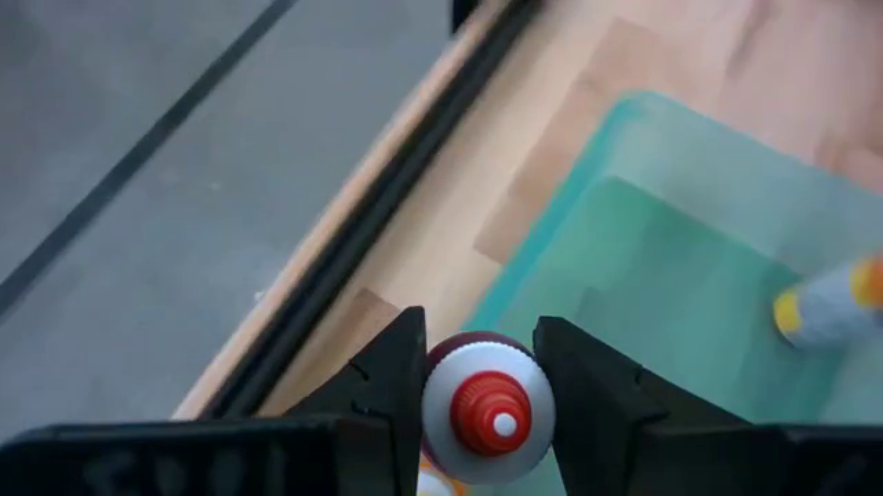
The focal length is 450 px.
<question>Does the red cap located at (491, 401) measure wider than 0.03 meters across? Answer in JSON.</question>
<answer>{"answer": false}</answer>
